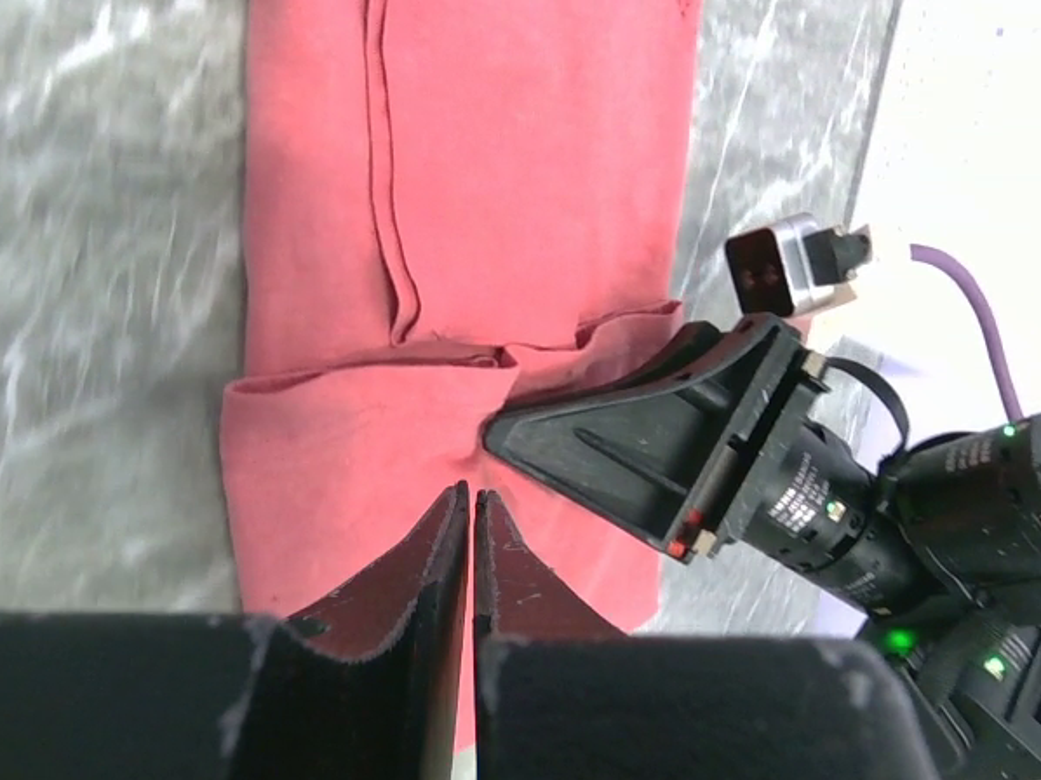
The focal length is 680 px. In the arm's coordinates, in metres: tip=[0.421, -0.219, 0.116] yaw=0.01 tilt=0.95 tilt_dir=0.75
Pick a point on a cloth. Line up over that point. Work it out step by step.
Cloth: at (463, 166)
Going straight down, the gripper lands at: (275, 417)
Offset right in the picture ≈ 0.080 m
Offset up in the picture ≈ 0.076 m
Picture right, in the arm's axes = (cos(yaw), sin(yaw)) = (cos(0.01), sin(0.01)) = (1.000, 0.010)
Picture up, in the arm's axes = (-sin(yaw), cos(yaw)) = (-0.010, 1.000)
Move = offset right × picture right + offset up × picture up = 0.080 × (1.000, 0.010) + 0.076 × (-0.010, 1.000) = (0.079, 0.077) m
New position = tip + move = (0.421, -0.219) + (0.079, 0.077) = (0.500, -0.142) m
Distance to move = √(0.079² + 0.077²) = 0.110 m
Lined up before the move (within 0.02 m)? 0.110 ≥ 0.02, so no
